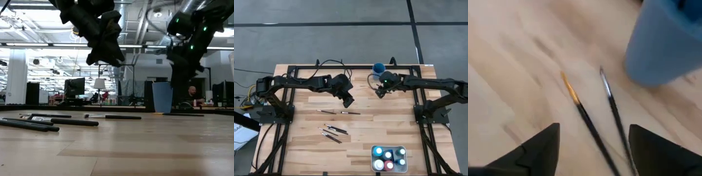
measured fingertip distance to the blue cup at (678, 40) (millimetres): 77
